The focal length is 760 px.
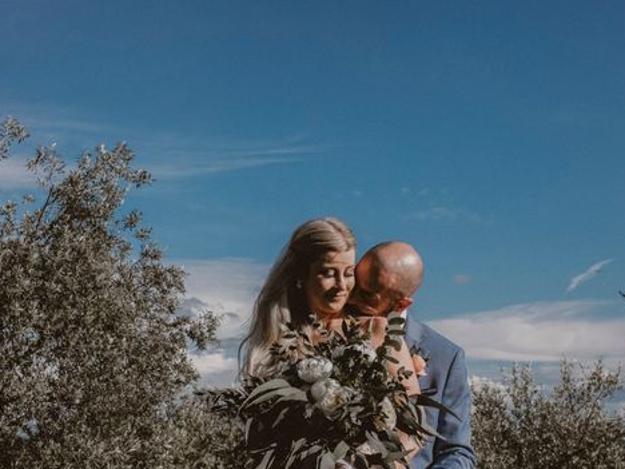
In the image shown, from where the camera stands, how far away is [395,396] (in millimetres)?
3638

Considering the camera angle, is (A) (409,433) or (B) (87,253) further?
(B) (87,253)

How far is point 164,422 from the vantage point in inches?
516

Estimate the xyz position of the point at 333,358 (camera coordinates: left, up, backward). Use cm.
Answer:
(-10, -60, -364)

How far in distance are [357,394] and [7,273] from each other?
28.4 ft

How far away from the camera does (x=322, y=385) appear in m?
3.45

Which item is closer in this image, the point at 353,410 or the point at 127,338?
the point at 353,410

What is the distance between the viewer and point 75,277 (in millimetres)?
11227

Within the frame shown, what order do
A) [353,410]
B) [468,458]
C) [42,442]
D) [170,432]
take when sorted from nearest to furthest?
1. [353,410]
2. [468,458]
3. [42,442]
4. [170,432]

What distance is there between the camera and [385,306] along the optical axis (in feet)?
13.9

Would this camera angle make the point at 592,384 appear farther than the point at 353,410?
Yes

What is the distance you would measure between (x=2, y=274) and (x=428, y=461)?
28.3 feet

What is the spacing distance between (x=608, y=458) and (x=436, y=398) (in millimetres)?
11547

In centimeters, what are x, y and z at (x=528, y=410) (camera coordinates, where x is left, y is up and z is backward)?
(-446, -364, -1560)

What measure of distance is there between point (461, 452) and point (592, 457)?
1130 cm

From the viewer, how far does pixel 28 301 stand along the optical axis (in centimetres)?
1094

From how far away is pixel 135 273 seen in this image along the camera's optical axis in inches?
548

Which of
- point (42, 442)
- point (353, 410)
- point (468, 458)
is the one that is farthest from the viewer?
point (42, 442)

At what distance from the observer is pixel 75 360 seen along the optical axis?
36.7 feet

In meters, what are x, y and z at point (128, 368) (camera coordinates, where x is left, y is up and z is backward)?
(2.96, -2.15, -12.28)

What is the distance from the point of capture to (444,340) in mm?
4401

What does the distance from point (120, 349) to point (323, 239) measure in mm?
8358

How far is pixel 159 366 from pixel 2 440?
291cm
